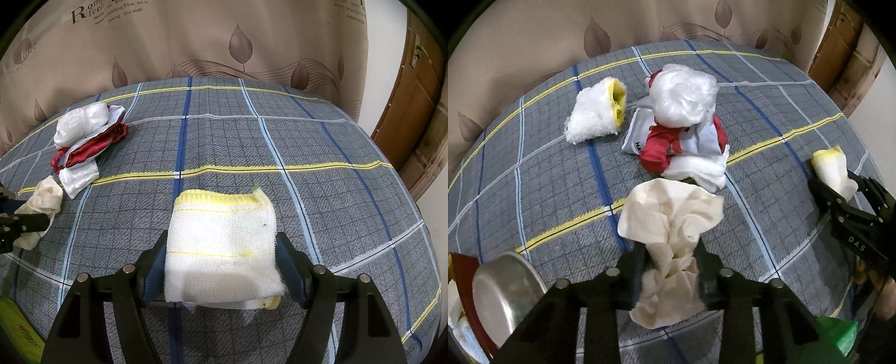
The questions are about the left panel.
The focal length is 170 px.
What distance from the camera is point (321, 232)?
12.1cm

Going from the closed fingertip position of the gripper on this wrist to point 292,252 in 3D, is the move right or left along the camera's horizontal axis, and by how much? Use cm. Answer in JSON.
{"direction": "right", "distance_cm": 3.6}

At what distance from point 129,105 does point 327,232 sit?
13.60 inches

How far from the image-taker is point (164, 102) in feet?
0.827

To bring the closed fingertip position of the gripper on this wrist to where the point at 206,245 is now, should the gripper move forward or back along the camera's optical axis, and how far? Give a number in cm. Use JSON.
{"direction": "back", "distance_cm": 3.9}

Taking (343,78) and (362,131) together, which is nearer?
(362,131)

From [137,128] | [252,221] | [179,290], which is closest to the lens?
[179,290]

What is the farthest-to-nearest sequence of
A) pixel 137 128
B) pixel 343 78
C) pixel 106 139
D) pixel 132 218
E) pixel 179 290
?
pixel 343 78 > pixel 137 128 > pixel 106 139 > pixel 132 218 > pixel 179 290

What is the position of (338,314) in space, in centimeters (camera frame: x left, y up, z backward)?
(-8.4, -9.0, -7.8)

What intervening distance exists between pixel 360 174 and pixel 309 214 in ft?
0.360

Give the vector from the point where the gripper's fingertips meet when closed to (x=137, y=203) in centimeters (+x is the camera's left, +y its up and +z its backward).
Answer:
(7.4, 2.5, -0.4)

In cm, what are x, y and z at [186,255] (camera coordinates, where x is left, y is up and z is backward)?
(2.0, -3.5, -8.7)

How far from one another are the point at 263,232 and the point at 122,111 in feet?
0.672

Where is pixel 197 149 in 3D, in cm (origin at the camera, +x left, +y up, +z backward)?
(2.7, 4.2, -17.8)

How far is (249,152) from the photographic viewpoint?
0.179 metres

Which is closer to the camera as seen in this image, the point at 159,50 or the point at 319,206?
the point at 319,206

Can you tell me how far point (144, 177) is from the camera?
15.2 cm

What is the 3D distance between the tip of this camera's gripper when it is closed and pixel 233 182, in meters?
0.049

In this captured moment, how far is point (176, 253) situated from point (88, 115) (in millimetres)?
174

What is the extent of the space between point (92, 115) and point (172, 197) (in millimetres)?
137

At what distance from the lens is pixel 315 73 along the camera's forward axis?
0.311m

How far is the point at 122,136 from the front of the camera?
0.619 feet

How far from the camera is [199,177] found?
15.4 centimetres

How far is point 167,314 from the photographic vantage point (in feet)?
0.270

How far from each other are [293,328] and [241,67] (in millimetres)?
421

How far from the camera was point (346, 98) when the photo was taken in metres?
0.284

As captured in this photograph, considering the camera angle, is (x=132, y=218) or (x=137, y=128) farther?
(x=137, y=128)
